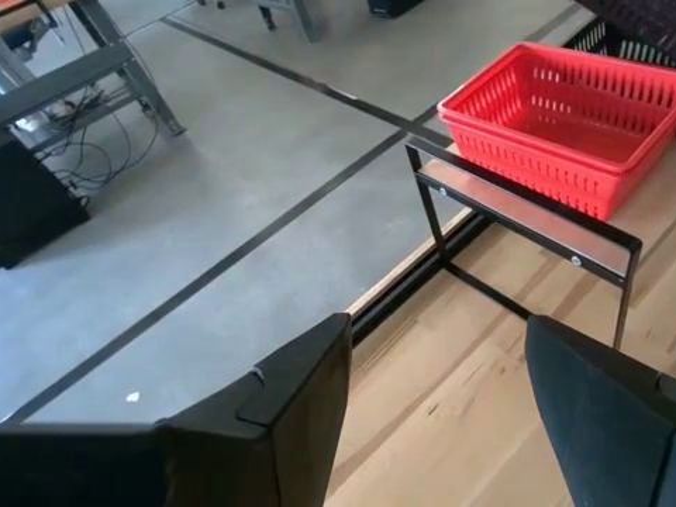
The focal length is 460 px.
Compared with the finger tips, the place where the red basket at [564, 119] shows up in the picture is higher.
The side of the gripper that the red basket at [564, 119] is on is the right.
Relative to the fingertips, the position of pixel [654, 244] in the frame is higher.
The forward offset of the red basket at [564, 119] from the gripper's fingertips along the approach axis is 35.2 centimetres.
